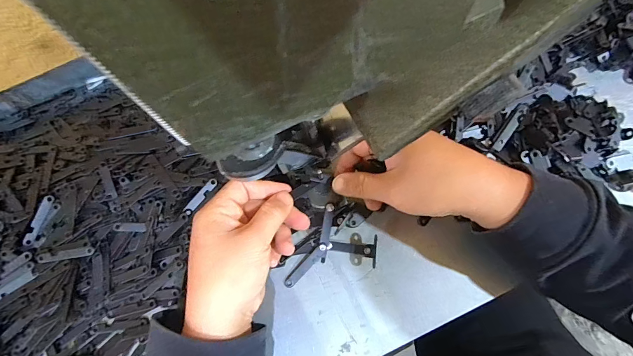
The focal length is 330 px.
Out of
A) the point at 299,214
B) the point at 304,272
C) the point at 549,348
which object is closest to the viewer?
the point at 299,214

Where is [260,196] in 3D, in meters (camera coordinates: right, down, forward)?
(-0.048, 0.016, 0.276)

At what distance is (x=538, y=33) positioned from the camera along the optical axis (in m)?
0.107

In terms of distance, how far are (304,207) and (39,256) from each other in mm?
254

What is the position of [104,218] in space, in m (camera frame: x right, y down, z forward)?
(-0.208, 0.040, 0.319)

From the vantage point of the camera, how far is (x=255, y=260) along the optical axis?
22.9 cm

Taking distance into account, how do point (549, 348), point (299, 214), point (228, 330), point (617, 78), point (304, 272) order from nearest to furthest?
1. point (228, 330)
2. point (299, 214)
3. point (304, 272)
4. point (617, 78)
5. point (549, 348)

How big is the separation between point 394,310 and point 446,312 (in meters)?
0.045

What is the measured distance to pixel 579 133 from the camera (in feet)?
1.018

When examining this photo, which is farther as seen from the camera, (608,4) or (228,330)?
(608,4)

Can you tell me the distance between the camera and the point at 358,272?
0.983 ft

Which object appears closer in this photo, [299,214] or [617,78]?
[299,214]

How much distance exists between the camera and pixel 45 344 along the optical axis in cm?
29.8

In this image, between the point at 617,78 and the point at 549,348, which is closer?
the point at 617,78

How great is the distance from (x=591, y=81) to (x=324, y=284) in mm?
341

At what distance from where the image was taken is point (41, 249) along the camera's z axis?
0.310m

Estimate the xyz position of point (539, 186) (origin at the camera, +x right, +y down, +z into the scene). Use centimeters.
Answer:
(14.9, 0.6, 21.7)

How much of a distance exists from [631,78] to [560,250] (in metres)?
0.257

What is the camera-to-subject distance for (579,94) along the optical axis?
1.075 feet

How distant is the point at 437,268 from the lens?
0.298m

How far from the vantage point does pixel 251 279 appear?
0.227 meters

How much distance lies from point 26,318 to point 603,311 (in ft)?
1.562

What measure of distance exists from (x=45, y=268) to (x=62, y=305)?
39 mm
